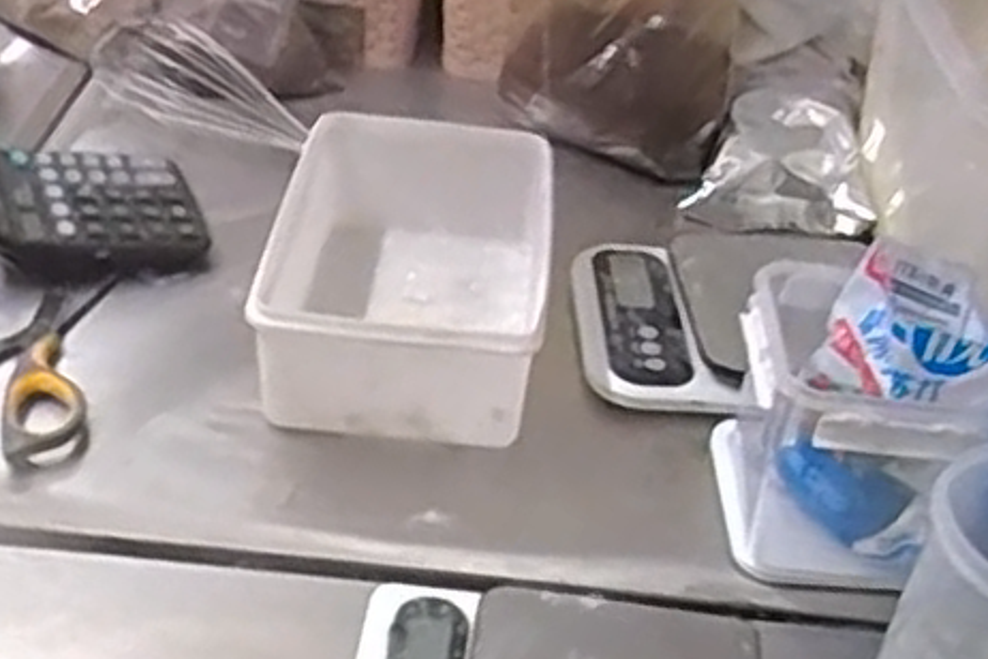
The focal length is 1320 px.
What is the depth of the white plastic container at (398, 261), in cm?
75.2
